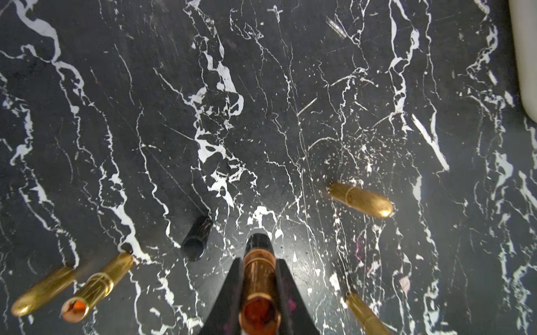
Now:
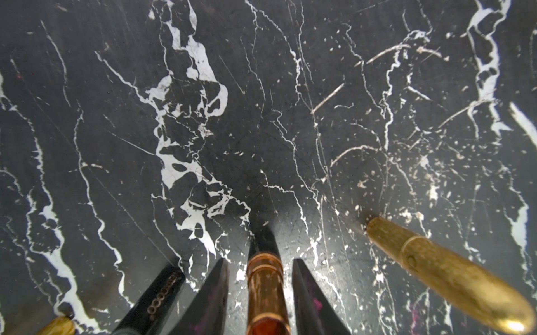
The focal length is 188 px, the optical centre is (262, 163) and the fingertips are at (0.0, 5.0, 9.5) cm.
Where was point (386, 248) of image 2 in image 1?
[341, 198]
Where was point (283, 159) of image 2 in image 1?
[278, 145]
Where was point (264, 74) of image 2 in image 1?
[267, 89]
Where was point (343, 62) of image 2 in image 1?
[317, 84]
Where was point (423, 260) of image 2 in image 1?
[354, 195]
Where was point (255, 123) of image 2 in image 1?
[261, 121]
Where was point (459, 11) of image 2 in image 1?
[384, 57]
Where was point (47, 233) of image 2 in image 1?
[114, 193]
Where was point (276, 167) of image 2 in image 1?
[274, 149]
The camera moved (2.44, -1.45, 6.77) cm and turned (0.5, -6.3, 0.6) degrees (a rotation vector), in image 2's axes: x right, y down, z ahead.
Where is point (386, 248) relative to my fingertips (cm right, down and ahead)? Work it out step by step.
Same point in image 1: (341, 198)
Lens distortion: small
With the camera's turn undone = (341, 198) rotated by (-0.5, 6.3, -0.6) degrees = (367, 201)
Disparity in y = 201 - 248 = -47 px
Pixels from centre = 201 - 163 = 38 px
Depth = (focal length * move down - pixels from centre * move ahead) / disparity = (188 * (-1.45) - 38 * 6.77) / (-47) = (-272.6 - 257.26) / (-47) = -529.86 / (-47) = 11.3 cm
Right of the camera ≈ 7.5 cm
Down from the camera ≈ 4.8 cm
From the fingertips = (right, down, depth) - fingertips = (7.5, 4.8, 11.3) - (0.0, 5.0, 9.5) = (7.5, -0.2, 1.8) cm
Between the fingers? no
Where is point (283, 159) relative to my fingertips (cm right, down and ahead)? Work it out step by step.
Same point in image 1: (278, 145)
Lens distortion: small
With the camera's turn undone = (278, 145) rotated by (-0.5, 6.3, -0.6) degrees = (299, 146)
Disparity in x = 299 - 283 = 16 px
Pixels from centre = 299 - 262 = 37 px
Depth = (focal length * move right - pixels from centre * move ahead) / disparity = (188 * 2.44 - 37 * 6.77) / 16 = (458.72 - 250.49) / 16 = 208.23 / 16 = 13.0 cm
Right of the camera = (x - centre x) * depth / focal length = (283 - 262) * 13.0 / 188 = 1.5 cm
Down from the camera = (y - centre y) * depth / focal length = (159 - 163) * 13.0 / 188 = -0.3 cm
From the fingertips = (right, down, depth) - fingertips = (1.5, -0.3, 13.0) - (0.0, 5.0, 9.5) = (1.5, -5.3, 3.5) cm
Between the fingers? no
